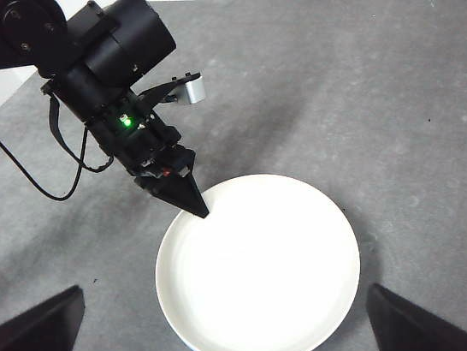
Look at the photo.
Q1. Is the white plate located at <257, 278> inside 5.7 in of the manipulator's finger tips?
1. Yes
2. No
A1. 2. No

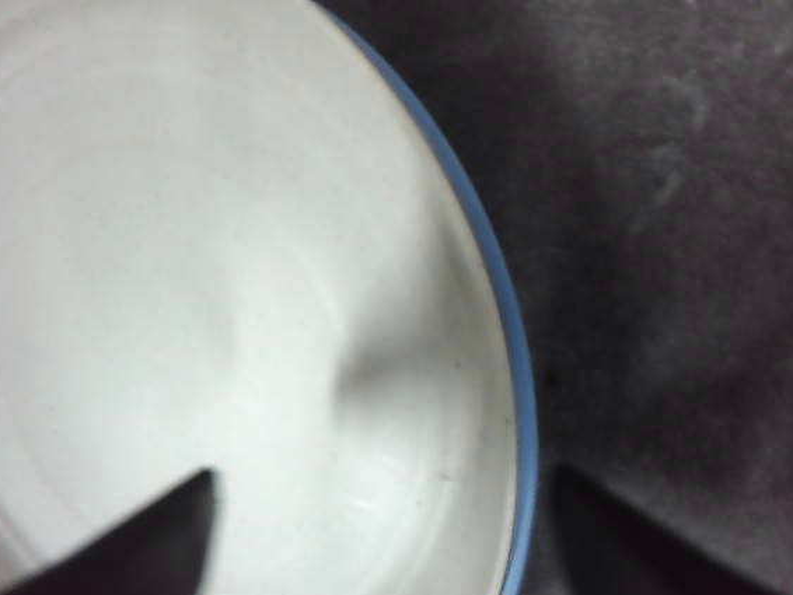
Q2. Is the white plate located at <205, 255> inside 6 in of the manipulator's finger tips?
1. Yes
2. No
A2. 1. Yes

